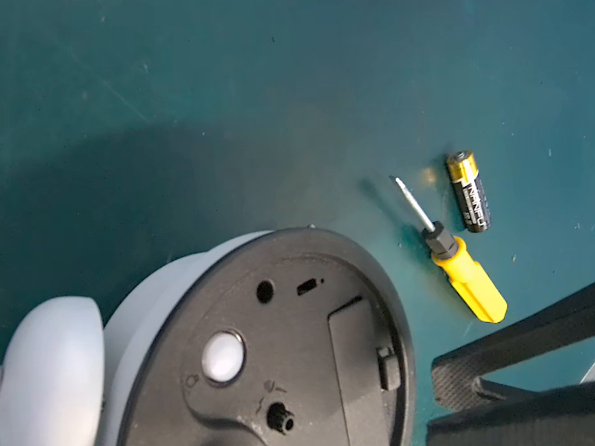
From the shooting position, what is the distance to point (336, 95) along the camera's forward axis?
20.9cm

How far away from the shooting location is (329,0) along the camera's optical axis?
20.6cm

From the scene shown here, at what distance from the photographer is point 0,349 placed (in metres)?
0.110

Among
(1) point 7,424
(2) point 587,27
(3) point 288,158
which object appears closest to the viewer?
(1) point 7,424

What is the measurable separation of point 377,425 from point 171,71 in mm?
135

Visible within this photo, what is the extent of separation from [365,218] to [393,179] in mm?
26

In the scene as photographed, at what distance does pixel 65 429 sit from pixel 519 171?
34.3cm

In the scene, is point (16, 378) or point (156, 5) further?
point (156, 5)

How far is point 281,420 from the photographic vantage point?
112mm

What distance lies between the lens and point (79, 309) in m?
0.084

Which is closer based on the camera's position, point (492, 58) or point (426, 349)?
point (426, 349)

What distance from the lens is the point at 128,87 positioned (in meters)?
0.139

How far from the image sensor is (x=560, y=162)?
1.299ft

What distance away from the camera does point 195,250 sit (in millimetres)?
156

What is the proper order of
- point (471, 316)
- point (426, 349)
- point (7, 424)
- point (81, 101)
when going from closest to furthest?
point (7, 424) < point (81, 101) < point (426, 349) < point (471, 316)

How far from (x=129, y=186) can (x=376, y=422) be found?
0.112m

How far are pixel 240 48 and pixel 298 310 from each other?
104 millimetres

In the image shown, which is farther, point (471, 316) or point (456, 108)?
point (471, 316)

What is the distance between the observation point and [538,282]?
37.7 centimetres

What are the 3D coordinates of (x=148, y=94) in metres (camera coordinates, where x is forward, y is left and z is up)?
(0.144, 0.052, 0.040)

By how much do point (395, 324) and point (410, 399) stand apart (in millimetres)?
31

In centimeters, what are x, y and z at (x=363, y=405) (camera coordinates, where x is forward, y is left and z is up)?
(14.0, -2.1, -5.6)

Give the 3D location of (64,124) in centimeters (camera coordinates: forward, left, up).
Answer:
(12.5, 7.2, 2.8)
